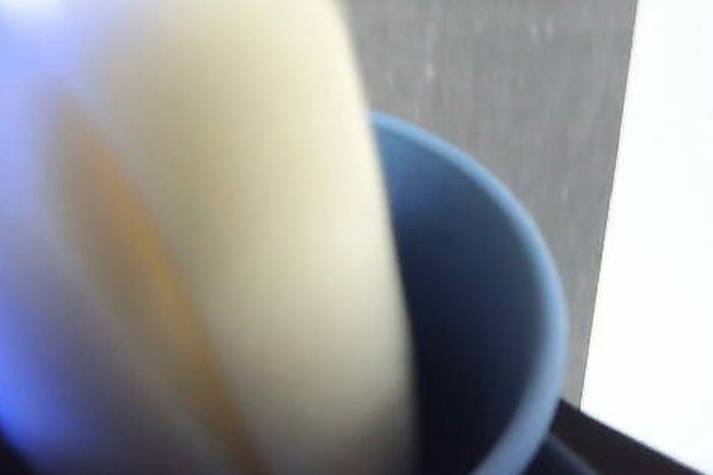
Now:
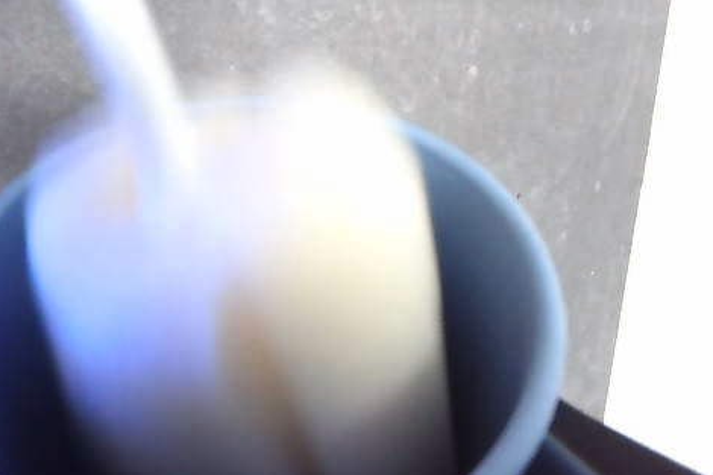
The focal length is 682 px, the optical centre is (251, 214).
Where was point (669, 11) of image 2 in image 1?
[635, 16]
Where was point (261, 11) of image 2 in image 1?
out of view
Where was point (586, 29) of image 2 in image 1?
[549, 31]
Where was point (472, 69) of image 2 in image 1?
[429, 68]
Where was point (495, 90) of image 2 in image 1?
[454, 90]
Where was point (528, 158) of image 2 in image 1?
[491, 162]
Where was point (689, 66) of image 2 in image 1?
[656, 70]
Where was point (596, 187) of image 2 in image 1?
[564, 193]
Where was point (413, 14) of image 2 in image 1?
[363, 8]
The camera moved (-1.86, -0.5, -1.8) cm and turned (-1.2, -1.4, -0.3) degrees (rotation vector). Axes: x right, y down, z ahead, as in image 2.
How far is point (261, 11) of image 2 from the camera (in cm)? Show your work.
Same point in image 1: out of view, so can't triangulate
Depth ≈ 26.4 cm
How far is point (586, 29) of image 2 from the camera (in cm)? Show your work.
Same point in image 1: (549, 31)
Lens distortion: small
With the camera's turn undone = (549, 31) rotated by (1.2, 1.4, 0.3) degrees = (572, 15)
Shift in x = 572 - 586 = -14 px
Pixels from centre = 572 - 251 = 321 px
Depth = (focal length × move right - pixels from centre × move ahead) / shift = (682 × (-1.86) - 321 × (-1.8)) / (-14) = (-1268.52 - (-577.8)) / (-14) = -690.72 / (-14) = 49.3 cm
